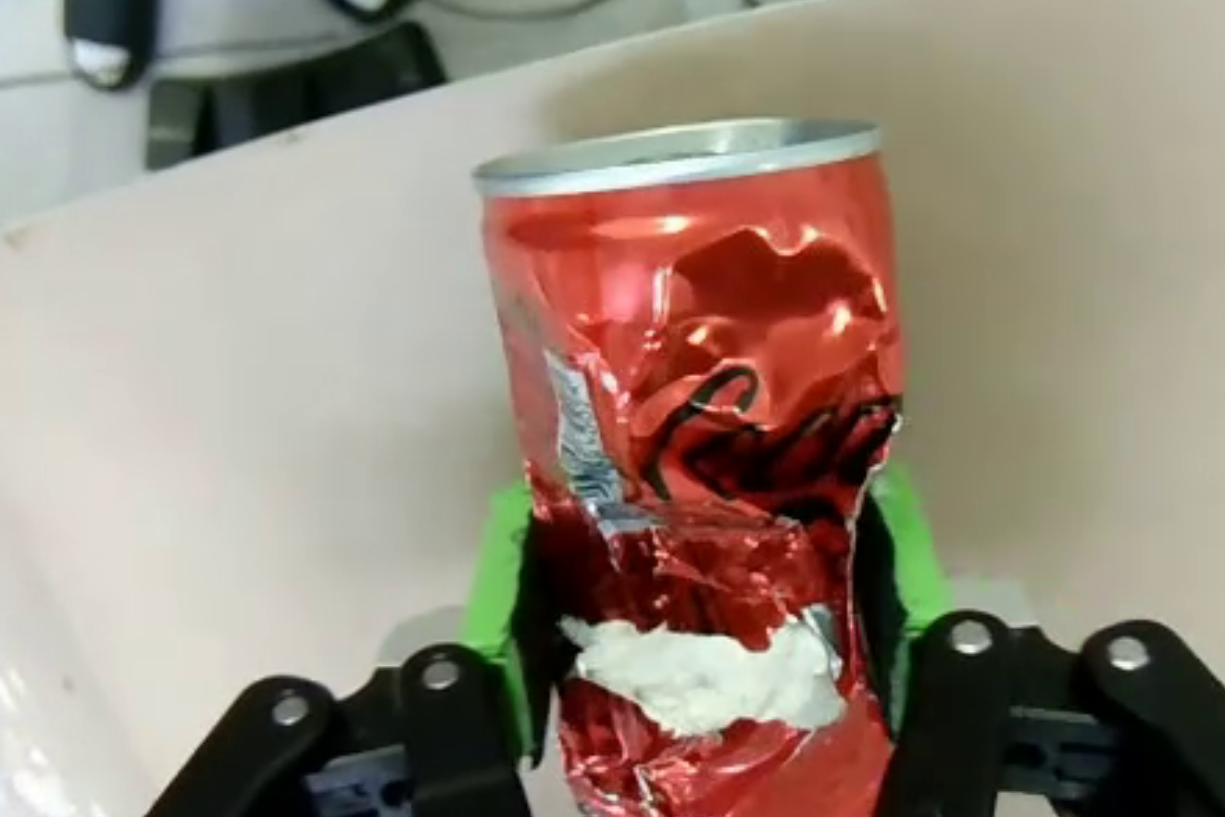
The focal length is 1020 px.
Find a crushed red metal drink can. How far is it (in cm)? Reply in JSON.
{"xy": [695, 279], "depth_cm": 11.0}
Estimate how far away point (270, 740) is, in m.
0.093
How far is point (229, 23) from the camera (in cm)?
98.7
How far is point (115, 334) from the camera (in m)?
0.165
